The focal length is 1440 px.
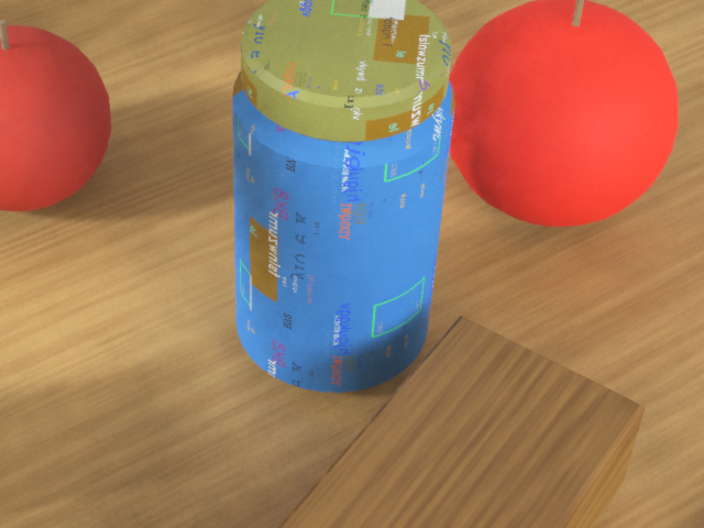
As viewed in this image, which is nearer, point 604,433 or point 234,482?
point 604,433

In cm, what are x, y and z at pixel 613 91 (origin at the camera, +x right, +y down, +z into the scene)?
(8.3, -5.5, 46.1)

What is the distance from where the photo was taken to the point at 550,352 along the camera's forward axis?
0.468m

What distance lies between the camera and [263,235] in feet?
1.341

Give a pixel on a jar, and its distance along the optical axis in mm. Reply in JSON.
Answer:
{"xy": [339, 186], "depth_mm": 385}

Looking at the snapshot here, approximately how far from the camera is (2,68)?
0.466m

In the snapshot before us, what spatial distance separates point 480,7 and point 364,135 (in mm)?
246

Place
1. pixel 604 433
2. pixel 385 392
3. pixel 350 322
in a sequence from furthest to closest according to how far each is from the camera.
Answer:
pixel 385 392
pixel 350 322
pixel 604 433

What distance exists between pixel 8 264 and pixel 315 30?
0.156m

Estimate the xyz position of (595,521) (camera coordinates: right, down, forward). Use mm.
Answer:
(70, 74, 418)

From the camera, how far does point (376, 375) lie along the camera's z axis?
1.453 ft

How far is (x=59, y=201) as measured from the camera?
0.508m

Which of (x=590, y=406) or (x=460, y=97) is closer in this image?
(x=590, y=406)

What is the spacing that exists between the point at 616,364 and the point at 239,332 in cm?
12.1

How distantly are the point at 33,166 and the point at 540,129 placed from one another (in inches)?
6.48

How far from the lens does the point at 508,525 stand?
1.225ft

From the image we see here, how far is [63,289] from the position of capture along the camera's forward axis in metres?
0.478

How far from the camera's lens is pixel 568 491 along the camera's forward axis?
15.05 inches
